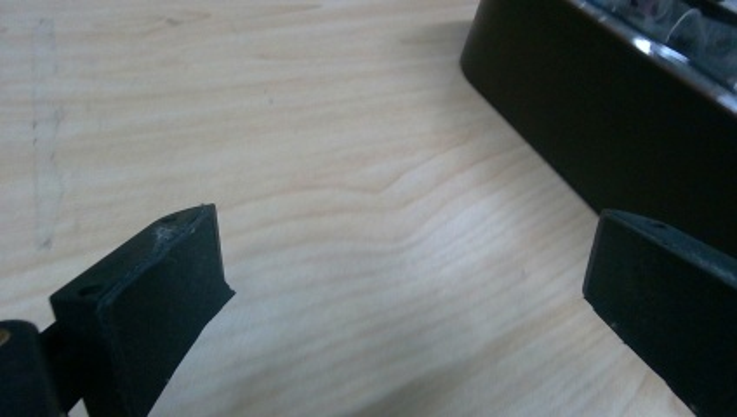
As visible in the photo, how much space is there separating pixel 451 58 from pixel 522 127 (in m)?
0.073

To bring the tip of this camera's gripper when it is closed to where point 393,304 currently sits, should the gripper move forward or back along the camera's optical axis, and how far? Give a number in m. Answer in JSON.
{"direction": "forward", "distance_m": 0.019}

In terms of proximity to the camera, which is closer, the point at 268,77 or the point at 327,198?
the point at 327,198

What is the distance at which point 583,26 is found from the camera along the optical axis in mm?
154

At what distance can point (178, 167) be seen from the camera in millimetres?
156

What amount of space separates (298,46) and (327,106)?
0.057m

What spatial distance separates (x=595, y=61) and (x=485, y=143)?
5.7cm

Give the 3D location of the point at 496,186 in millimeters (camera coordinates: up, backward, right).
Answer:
(10, -173, 59)

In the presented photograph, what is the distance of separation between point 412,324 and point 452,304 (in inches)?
0.67

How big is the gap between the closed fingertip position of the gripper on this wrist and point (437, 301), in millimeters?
37

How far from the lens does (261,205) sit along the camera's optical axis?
5.90 inches

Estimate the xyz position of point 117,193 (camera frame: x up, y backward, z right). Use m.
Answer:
(0.006, -0.144, -0.097)

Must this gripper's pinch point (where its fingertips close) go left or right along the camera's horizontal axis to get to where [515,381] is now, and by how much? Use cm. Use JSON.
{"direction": "right", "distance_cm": 3.8}

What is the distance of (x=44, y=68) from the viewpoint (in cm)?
18.1

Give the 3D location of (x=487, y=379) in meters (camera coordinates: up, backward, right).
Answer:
(-0.055, -0.121, 0.038)

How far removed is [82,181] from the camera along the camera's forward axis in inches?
5.72

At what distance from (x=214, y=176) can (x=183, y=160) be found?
0.053 ft

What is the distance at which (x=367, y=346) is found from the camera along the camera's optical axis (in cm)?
12.2

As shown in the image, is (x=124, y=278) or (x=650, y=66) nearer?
(x=124, y=278)

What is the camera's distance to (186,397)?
0.351 feet

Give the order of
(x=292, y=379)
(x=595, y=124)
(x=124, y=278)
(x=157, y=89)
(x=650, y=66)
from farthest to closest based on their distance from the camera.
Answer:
1. (x=157, y=89)
2. (x=595, y=124)
3. (x=650, y=66)
4. (x=292, y=379)
5. (x=124, y=278)

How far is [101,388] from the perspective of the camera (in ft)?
0.191

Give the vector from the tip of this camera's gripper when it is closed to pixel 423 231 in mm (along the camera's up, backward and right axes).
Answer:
(-2, -39, 12)

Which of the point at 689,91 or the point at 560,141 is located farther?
the point at 560,141

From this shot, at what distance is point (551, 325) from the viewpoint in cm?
13.6

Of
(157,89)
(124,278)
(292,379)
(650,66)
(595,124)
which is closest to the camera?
(124,278)

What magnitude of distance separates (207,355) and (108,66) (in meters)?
0.160
